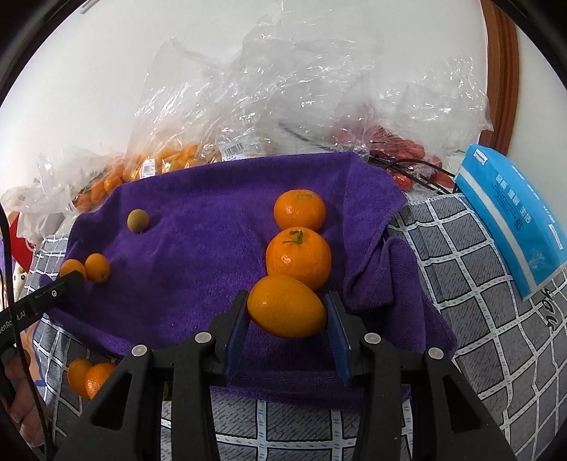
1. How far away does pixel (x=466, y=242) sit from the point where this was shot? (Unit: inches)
That's 5.8 inches.
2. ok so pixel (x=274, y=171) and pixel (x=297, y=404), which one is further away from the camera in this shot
The farther one is pixel (x=274, y=171).
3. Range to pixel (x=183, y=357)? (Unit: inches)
I'd say 2.4 inches.
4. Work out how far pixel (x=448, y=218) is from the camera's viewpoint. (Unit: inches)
Pixel (x=448, y=218) sits about 6.6 inches away.
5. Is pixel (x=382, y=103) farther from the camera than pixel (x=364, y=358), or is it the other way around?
Pixel (x=382, y=103), it's more distant.
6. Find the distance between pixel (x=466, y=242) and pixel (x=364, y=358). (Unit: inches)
~6.3 inches
